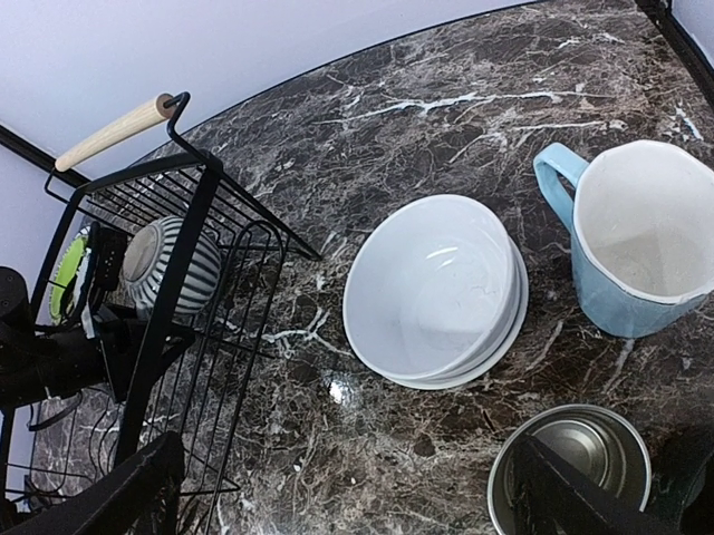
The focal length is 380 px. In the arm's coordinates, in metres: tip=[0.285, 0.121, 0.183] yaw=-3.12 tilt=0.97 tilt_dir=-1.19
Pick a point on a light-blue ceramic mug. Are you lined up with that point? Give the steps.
Light-blue ceramic mug: at (638, 222)
Going straight down, the gripper lands at: (469, 440)
Gap right in the image ~ 0.135 m
Gap up in the image ~ 0.112 m
Image right, in the arm's axes = (cos(yaw), sin(yaw)) = (cos(-3.12), sin(-3.12)) = (-1.000, -0.022)
Image up, in the arm's axes = (-sin(yaw), cos(yaw)) = (0.022, -1.000)
Move = gap right * image right + gap up * image up = 0.135 * (-1.000, -0.022) + 0.112 * (0.022, -1.000) = (-0.133, -0.115) m
Target = tip + move = (0.285, 0.121) + (-0.133, -0.115) = (0.152, 0.006) m
Distance to move = sqrt((-0.133)**2 + (-0.115)**2) = 0.176 m
Lined up (within 0.02 m)? 0.176 >= 0.02, so no
